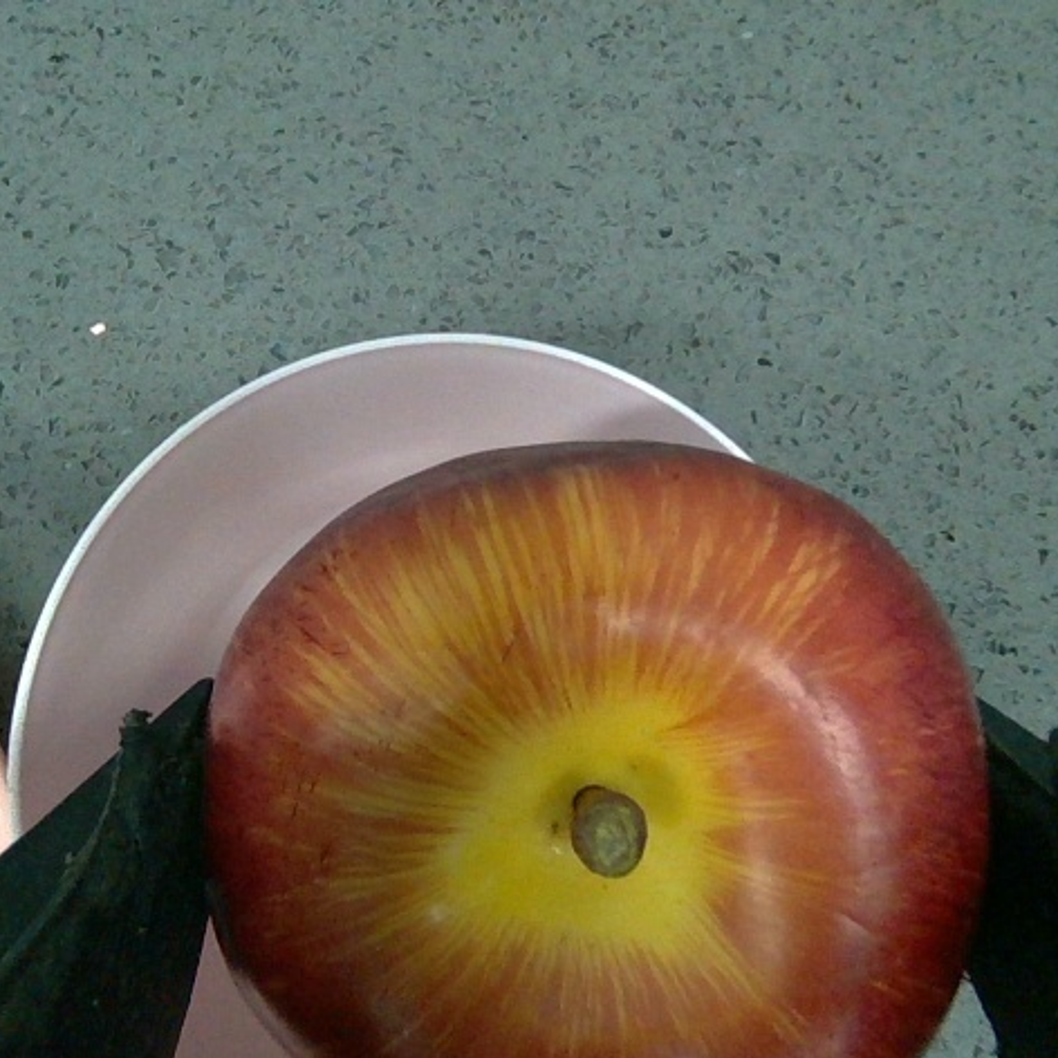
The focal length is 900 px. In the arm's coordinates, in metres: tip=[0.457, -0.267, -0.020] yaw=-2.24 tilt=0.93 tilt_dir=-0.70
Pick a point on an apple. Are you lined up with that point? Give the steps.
Apple: at (597, 774)
Spot straight below the gripper: (573, 713)
Offset right in the picture ≈ -0.003 m
Offset up in the picture ≈ -0.011 m
Picture right, in the arm's axes = (cos(yaw), sin(yaw)) = (cos(-2.24), sin(-2.24)) = (-0.620, -0.784)
Picture up, in the arm's axes = (-sin(yaw), cos(yaw)) = (0.784, -0.620)
Move = offset right × picture right + offset up × picture up = -0.003 × (-0.620, -0.784) + (-0.011) × (0.784, -0.620) = (-0.007, 0.009) m
New position = tip + move = (0.457, -0.267) + (-0.007, 0.009) = (0.450, -0.258) m
Distance to move = √((-0.007)² + 0.009²) = 0.011 m
Lined up (within 0.02 m)? 0.011 < 0.02, so yes
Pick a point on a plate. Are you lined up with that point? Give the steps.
Plate: at (113, 660)
Spot straight below the gripper: (573, 713)
Offset right in the picture ≈ -0.063 m
Offset up in the picture ≈ 0.013 m
Picture right, in the arm's axes = (cos(yaw), sin(yaw)) = (cos(-2.24), sin(-2.24)) = (-0.620, -0.784)
Picture up, in the arm's axes = (-sin(yaw), cos(yaw)) = (0.784, -0.620)
Move = offset right × picture right + offset up × picture up = -0.063 × (-0.620, -0.784) + 0.013 × (0.784, -0.620) = (0.049, 0.041) m
New position = tip + move = (0.457, -0.267) + (0.049, 0.041) = (0.506, -0.226) m
Distance to move = √(0.049² + 0.041²) = 0.064 m
Lined up (within 0.02 m)? 0.064 ≥ 0.02, so no
